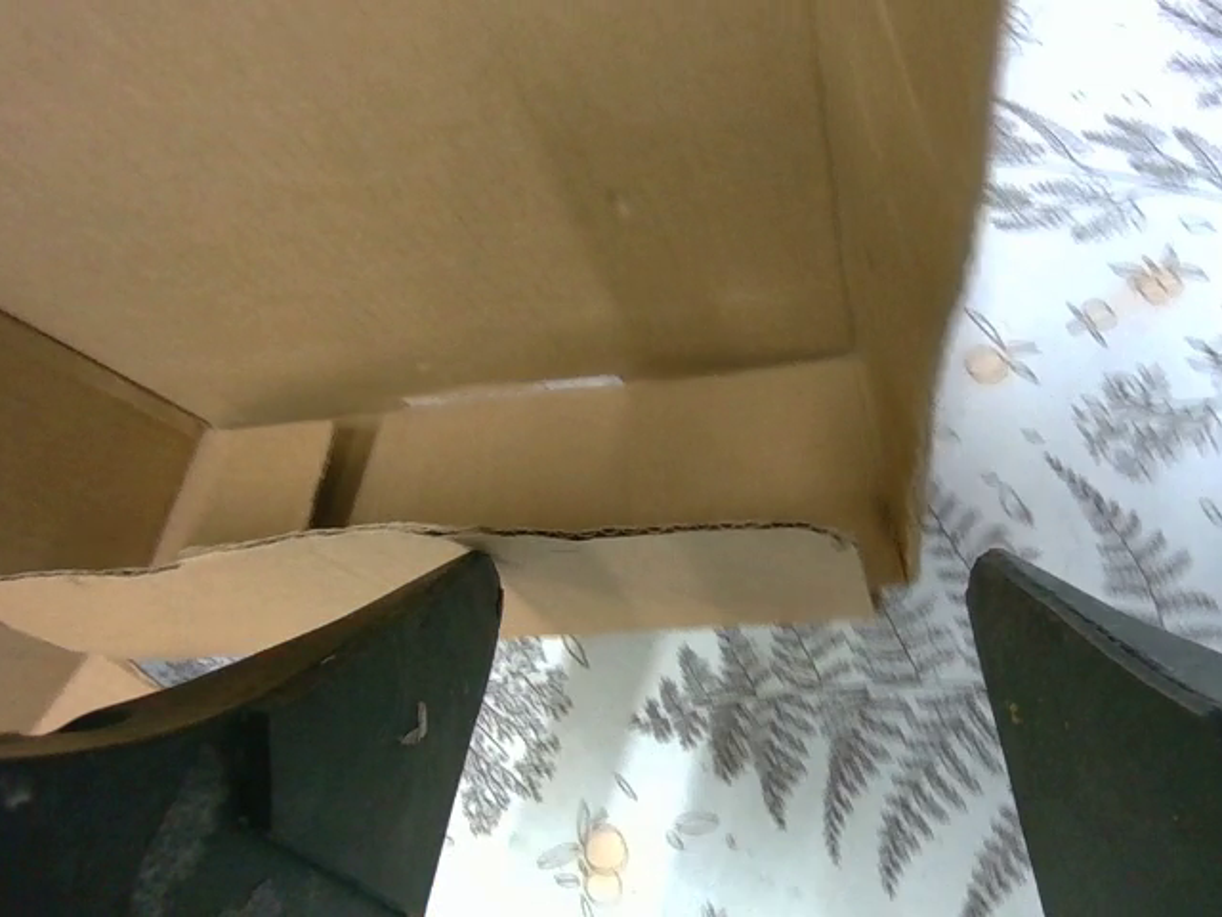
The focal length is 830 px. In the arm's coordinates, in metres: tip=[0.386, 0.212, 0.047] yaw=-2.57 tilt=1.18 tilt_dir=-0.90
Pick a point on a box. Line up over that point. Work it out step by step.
Box: pixel (440, 276)
Spot straight below the gripper: (732, 569)
Error right in the image: about -0.062 m
Error up in the image: about 0.063 m
Image right, in the arm's axes = (cos(yaw), sin(yaw)) = (cos(-2.57), sin(-2.57)) = (-0.841, -0.541)
Image up, in the arm's axes = (-sin(yaw), cos(yaw)) = (0.541, -0.841)
Move = error right * image right + error up * image up = -0.062 * (-0.841, -0.541) + 0.063 * (0.541, -0.841) = (0.086, -0.019) m
Goal = tip + move = (0.386, 0.212) + (0.086, -0.019) = (0.472, 0.193) m
Length of the move = sqrt(0.086^2 + (-0.019)^2) = 0.088 m
Lined up before the move (within 0.02 m)? 0.088 >= 0.02, so no
